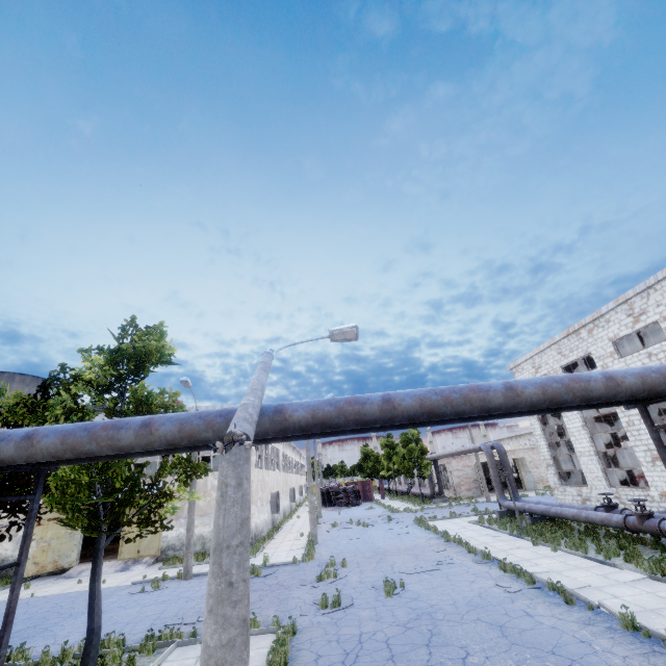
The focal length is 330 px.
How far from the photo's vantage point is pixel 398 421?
5805 mm

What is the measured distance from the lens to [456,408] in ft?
19.0

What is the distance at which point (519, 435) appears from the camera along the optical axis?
64.6 meters

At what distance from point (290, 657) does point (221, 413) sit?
7.51m

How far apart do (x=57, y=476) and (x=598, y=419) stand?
112 feet

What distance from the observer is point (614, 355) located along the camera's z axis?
61.7ft

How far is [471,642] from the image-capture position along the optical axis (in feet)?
27.0

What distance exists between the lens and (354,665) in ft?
25.6

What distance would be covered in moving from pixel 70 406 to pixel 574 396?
13.2 metres

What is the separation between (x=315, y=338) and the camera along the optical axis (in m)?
9.23

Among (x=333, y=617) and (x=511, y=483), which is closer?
(x=333, y=617)

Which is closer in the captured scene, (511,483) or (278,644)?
(278,644)

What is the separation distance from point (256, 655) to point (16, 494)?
8.71m

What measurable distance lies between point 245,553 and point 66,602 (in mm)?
19870

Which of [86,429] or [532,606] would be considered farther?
[532,606]

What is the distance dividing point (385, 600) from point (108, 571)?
786 inches

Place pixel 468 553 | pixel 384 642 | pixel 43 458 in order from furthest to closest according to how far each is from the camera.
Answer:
pixel 468 553 > pixel 384 642 > pixel 43 458

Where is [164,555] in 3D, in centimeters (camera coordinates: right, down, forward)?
(-1168, 1544, 2314)

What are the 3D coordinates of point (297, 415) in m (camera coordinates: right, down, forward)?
(-0.61, 1.40, 5.64)

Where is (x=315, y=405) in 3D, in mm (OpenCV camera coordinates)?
(-296, 1248, 5746)

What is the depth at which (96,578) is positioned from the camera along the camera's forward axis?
8898 millimetres

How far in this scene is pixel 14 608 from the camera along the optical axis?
5.58 m

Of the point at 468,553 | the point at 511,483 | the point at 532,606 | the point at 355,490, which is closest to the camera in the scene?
the point at 532,606
